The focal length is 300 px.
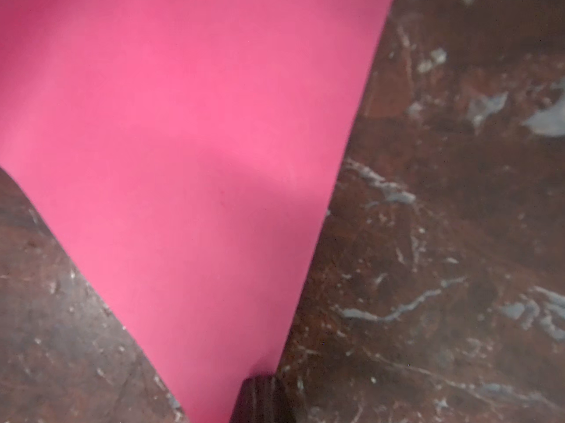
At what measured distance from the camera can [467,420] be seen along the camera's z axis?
0.10 metres

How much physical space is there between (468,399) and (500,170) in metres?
0.07

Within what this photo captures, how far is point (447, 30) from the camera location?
7.7 centimetres

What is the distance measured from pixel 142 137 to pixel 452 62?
0.08m

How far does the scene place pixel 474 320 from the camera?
3.69 inches

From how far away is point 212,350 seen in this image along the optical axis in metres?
0.09

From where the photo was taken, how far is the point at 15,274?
0.270 feet

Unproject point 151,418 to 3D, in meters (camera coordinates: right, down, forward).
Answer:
(-0.045, 0.066, 0.095)

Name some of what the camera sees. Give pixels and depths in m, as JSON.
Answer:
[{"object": "paper", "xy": [166, 147], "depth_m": 0.078}]

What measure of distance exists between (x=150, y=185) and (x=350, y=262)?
60mm

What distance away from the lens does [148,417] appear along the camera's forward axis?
9.5cm

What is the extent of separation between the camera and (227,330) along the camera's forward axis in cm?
8.9

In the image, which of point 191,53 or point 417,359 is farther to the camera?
point 417,359

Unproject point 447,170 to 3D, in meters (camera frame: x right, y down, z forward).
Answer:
(0.044, -0.010, 0.084)

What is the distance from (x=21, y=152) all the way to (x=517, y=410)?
0.17 metres

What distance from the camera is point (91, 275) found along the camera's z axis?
0.08 meters
